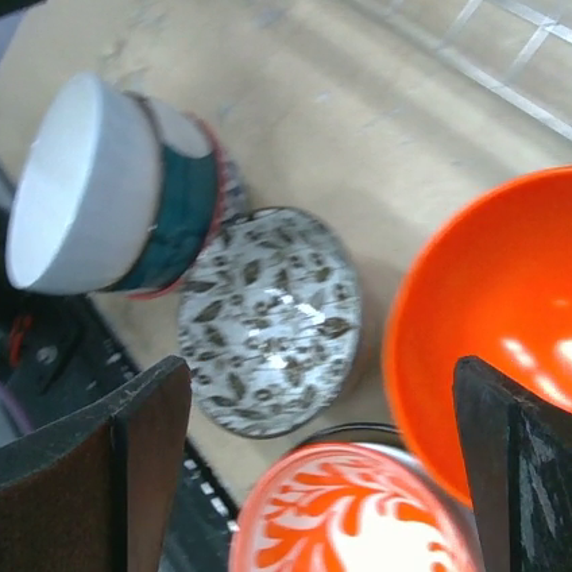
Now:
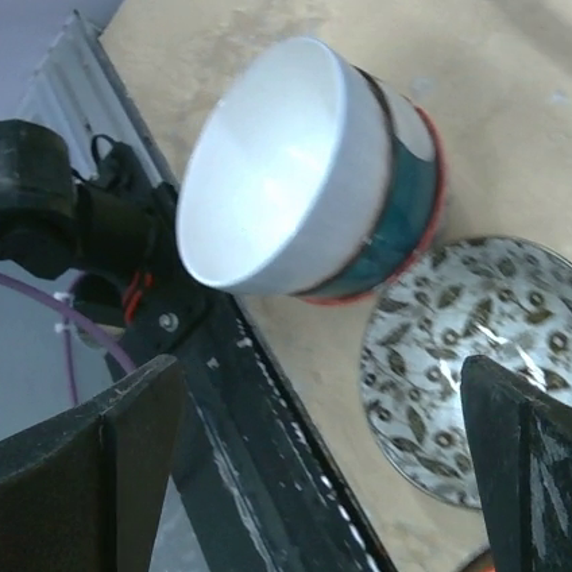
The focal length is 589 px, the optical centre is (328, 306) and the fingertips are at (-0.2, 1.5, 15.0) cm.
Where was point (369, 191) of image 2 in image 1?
[141, 186]
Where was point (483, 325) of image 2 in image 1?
[286, 293]
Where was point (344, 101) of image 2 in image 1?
[100, 114]
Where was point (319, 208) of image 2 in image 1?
[88, 200]
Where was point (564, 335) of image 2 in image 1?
[345, 284]
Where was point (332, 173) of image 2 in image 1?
[93, 170]
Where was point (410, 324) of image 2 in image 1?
[222, 301]
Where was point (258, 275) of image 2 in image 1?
[61, 267]
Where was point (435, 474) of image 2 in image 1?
[246, 419]
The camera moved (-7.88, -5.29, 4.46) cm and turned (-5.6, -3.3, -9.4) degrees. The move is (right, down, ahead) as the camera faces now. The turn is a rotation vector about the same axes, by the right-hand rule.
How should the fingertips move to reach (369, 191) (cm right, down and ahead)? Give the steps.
Same point in image 1: (141, 186)
Lens distortion: small
With the camera's turn undone = (141, 186) rotated by (5.6, 3.3, 9.4) degrees = (200, 100)
Disparity in x = 200 - 369 = -169 px
Pixels from centre = 200 - 328 = -128 px
Depth = (focal length * move right - pixels from centre * move ahead) / disparity = (589 * (-7.88) - (-128) * 4.46) / (-169) = (-4641.32 - (-570.88)) / (-169) = -4070.44 / (-169) = 24.1 cm
Right of the camera = (x - centre x) * depth / focal length = (369 - 328) * 24.1 / 589 = 1.7 cm
Down from the camera = (y - centre y) * depth / focal length = (191 - 306) * 24.1 / 589 = -4.7 cm
From the fingertips = (right, down, depth) - fingertips = (1.7, -4.7, 24.1) - (-0.2, 1.5, 15.0) = (1.9, -6.2, 9.1) cm
Between the fingers? no
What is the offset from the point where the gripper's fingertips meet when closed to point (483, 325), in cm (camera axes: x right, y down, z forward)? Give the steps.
Same point in image 1: (286, 293)
Lens distortion: small
With the camera's turn undone = (286, 293) rotated by (5.6, 3.3, 9.4) degrees = (327, 231)
Disparity in x = 327 - 483 = -156 px
Pixels from centre = 327 - 328 = -1 px
Depth = (focal length * move right - pixels from centre * move ahead) / disparity = (589 * (-7.88) - (-1) * 4.46) / (-156) = (-4641.32 - (-4.46)) / (-156) = -4636.86 / (-156) = 29.7 cm
Right of the camera = (x - centre x) * depth / focal length = (483 - 328) * 29.7 / 589 = 7.8 cm
Down from the camera = (y - centre y) * depth / focal length = (325 - 306) * 29.7 / 589 = 1.0 cm
From the fingertips = (right, down, depth) - fingertips = (7.8, 1.0, 29.7) - (-0.2, 1.5, 15.0) = (8.0, -0.5, 14.7) cm
Between the fingers? no
